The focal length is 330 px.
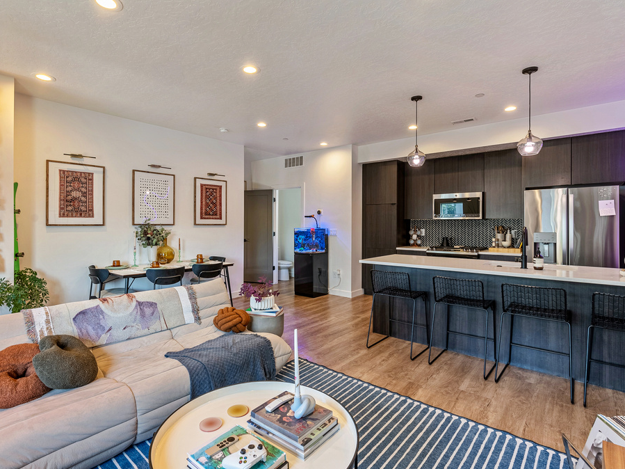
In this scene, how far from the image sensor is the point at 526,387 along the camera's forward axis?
270 centimetres

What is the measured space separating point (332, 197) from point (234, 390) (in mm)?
4678

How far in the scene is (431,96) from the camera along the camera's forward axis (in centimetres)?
372

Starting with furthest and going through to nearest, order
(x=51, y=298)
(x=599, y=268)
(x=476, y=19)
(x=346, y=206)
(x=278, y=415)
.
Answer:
(x=346, y=206)
(x=51, y=298)
(x=599, y=268)
(x=476, y=19)
(x=278, y=415)

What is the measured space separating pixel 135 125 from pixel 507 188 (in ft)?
18.2

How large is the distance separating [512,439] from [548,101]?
3.66m

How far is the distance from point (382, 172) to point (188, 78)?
3773 mm

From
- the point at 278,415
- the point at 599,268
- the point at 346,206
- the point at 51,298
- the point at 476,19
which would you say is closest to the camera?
the point at 278,415

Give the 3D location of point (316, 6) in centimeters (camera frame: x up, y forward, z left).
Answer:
(150, 218, -2)

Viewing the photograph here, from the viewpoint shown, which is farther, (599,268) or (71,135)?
(71,135)

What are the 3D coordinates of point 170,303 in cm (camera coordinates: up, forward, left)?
(-58, 279, 122)

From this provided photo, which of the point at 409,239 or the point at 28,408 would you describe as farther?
the point at 409,239

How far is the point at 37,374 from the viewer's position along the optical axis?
5.73ft

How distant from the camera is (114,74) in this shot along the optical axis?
10.1 ft

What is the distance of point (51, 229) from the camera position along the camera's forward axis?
12.5 feet

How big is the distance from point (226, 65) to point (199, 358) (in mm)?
2471

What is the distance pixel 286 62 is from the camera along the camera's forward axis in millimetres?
2899

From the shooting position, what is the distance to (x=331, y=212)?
6.15m

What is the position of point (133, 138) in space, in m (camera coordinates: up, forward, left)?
(1.35, 4.54, 2.50)

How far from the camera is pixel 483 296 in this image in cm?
309

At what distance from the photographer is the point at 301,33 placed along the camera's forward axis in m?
2.47

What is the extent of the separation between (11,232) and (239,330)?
2606 mm

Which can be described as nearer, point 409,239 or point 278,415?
point 278,415
